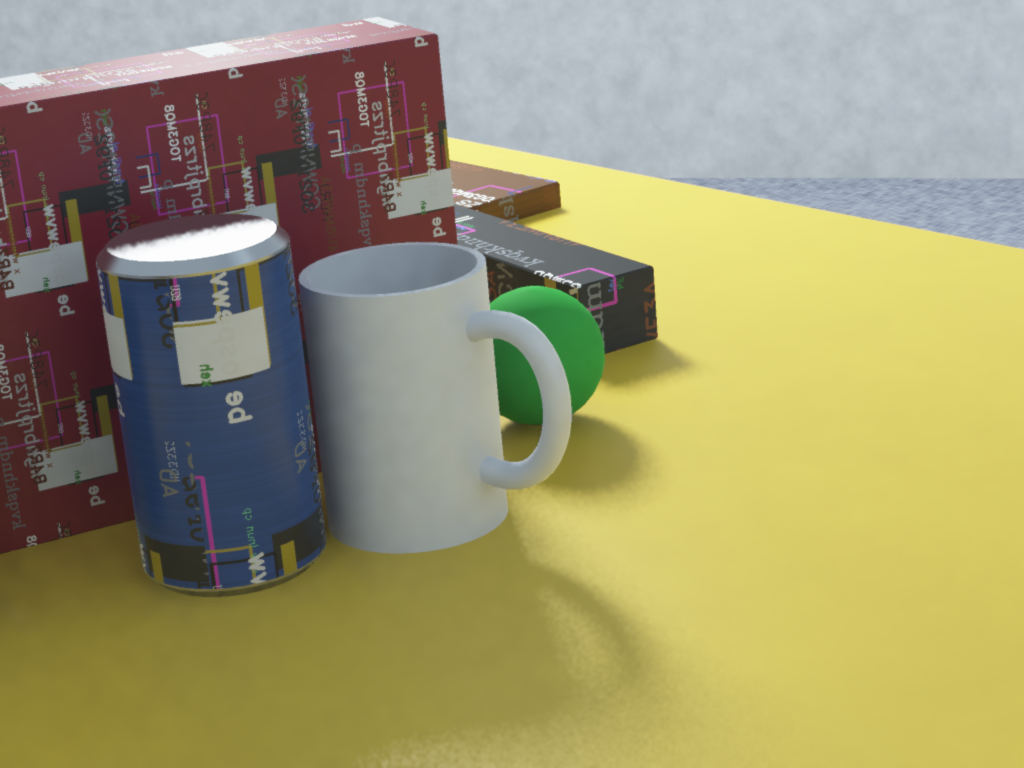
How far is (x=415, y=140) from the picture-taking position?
0.808m

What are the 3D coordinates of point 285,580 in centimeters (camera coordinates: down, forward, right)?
(6.9, 72.9, -7.9)

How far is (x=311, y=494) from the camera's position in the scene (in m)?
0.732

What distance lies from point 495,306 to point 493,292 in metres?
0.139

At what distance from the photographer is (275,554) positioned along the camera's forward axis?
28.38 inches

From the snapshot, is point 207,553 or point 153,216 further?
point 153,216

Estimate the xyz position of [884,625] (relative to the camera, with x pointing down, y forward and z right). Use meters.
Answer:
(0.077, 0.663, 0.119)

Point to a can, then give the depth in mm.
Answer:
[213, 402], 696 mm

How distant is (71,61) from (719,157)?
5.024ft

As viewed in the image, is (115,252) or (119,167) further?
(119,167)

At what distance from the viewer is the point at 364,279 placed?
776mm

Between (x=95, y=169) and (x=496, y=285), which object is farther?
(x=496, y=285)

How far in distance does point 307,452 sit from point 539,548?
0.089 metres

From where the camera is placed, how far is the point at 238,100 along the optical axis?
77.1 cm

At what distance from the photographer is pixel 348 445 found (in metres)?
0.740

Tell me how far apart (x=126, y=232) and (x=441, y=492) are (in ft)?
0.469

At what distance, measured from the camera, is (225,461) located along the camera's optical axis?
0.704 metres

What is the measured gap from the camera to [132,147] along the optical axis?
0.757 meters
